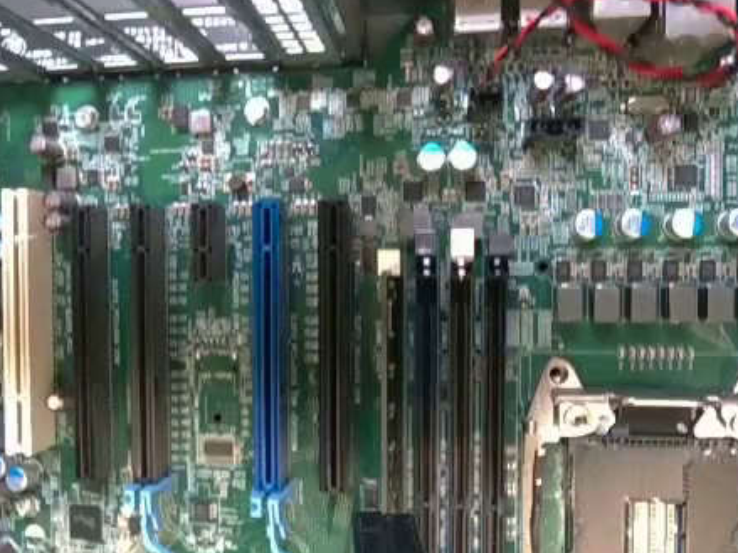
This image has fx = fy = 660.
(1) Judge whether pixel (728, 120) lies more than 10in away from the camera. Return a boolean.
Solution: False
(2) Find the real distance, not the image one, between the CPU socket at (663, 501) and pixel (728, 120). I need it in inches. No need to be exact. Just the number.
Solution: 5
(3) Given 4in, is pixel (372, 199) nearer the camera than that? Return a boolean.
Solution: False
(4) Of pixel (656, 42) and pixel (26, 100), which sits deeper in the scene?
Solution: pixel (26, 100)
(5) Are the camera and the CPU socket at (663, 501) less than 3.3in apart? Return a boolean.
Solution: False
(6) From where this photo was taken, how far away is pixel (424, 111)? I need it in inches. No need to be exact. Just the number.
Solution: 8
